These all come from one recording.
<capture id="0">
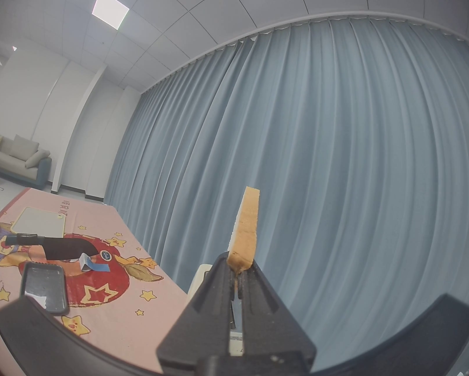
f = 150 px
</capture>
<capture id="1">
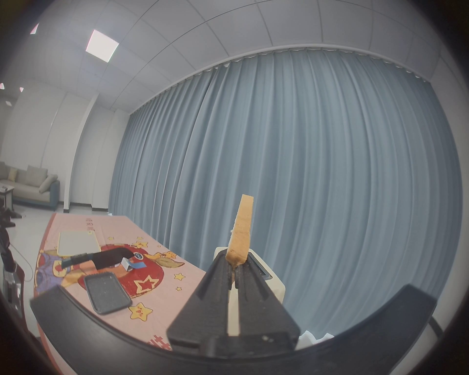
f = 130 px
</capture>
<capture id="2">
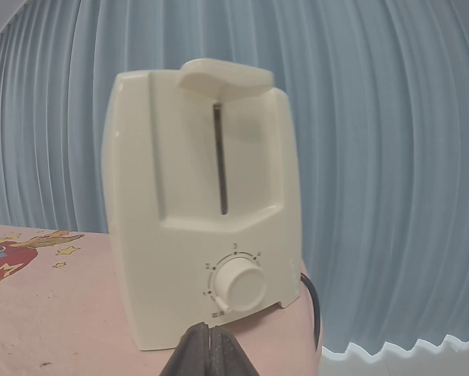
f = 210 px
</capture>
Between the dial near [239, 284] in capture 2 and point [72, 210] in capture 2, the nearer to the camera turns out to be the dial near [239, 284] in capture 2.
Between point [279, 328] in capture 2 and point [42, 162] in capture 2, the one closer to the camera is point [279, 328] in capture 2.
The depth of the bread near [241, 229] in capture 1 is 0.09 meters.
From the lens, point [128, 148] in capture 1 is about 2.22 meters away.
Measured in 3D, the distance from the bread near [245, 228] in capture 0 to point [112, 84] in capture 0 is 4.69 meters.
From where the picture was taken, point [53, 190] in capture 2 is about 1.02 meters away.
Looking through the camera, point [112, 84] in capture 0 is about 2.62 meters away.
